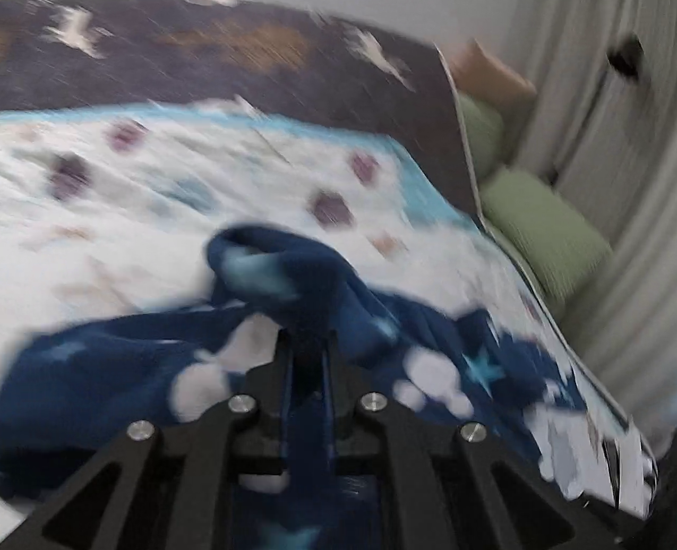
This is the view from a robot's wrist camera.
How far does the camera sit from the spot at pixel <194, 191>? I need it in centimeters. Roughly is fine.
54 cm

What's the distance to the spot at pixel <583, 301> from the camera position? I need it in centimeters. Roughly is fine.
103 cm

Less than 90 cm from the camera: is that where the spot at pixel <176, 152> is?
yes

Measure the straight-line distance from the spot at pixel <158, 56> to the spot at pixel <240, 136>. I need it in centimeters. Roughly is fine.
36 cm

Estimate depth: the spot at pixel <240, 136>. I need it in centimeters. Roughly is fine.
61 cm

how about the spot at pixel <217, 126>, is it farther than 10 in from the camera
yes

